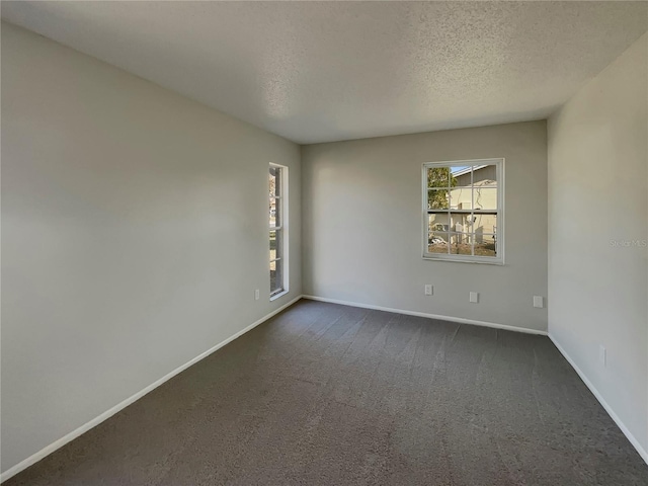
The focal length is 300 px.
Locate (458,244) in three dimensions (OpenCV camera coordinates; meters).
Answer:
(1.74, 0.02, 3.95)

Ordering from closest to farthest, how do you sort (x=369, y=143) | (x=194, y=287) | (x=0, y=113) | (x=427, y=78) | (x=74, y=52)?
1. (x=0, y=113)
2. (x=74, y=52)
3. (x=427, y=78)
4. (x=194, y=287)
5. (x=369, y=143)

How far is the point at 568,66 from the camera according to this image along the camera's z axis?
2121 mm

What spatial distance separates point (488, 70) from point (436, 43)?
24.2 inches

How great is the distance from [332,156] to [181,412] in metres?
3.56

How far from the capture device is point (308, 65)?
6.93 feet

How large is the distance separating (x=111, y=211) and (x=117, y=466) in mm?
1570

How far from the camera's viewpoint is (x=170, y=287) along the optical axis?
2.61 metres

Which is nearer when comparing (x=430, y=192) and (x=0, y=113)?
(x=0, y=113)

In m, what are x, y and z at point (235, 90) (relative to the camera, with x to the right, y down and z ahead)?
(-0.74, -1.28, 2.56)

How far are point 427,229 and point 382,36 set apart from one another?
2.72 metres

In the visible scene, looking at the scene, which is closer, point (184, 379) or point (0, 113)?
point (0, 113)

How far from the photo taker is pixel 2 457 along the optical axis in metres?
1.63

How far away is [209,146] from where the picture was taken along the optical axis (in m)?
2.96

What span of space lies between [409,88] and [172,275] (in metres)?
2.53

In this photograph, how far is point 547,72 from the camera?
7.27ft

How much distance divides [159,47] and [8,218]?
129 cm

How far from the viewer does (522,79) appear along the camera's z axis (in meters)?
2.33

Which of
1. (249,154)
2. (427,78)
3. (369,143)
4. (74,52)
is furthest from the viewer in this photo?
(369,143)

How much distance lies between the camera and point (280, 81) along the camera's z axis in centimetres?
238

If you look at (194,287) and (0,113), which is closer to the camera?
(0,113)

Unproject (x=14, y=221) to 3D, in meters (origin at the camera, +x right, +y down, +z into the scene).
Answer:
(-1.67, -0.12, 1.65)

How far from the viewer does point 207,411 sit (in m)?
2.18
